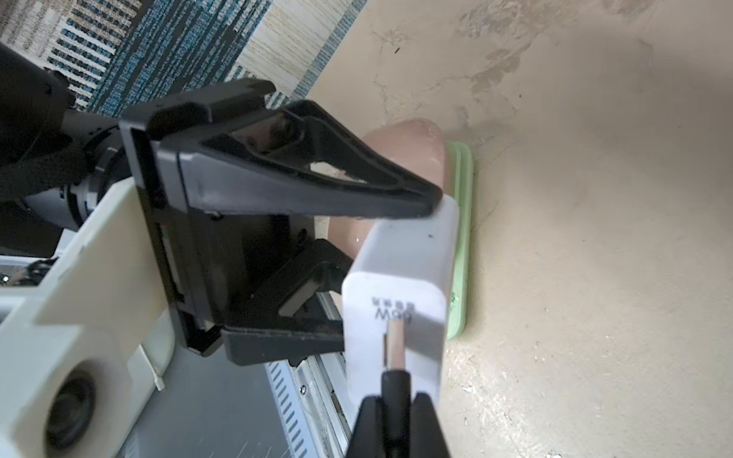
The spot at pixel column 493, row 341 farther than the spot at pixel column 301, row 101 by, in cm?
17.0 cm
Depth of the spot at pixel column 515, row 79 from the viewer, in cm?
38.9 cm
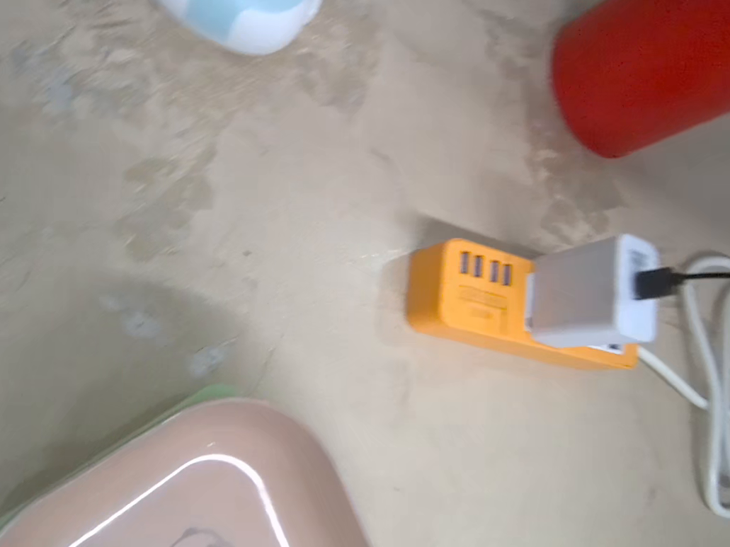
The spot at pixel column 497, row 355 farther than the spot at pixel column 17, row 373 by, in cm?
14.9 cm
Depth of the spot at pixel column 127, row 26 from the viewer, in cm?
24.1 cm
